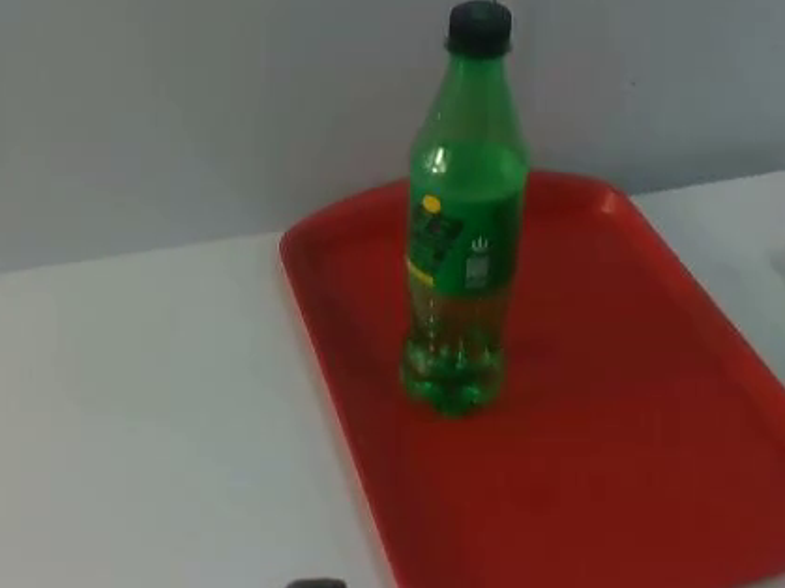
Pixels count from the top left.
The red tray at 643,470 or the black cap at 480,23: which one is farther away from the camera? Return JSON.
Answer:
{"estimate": "red tray"}
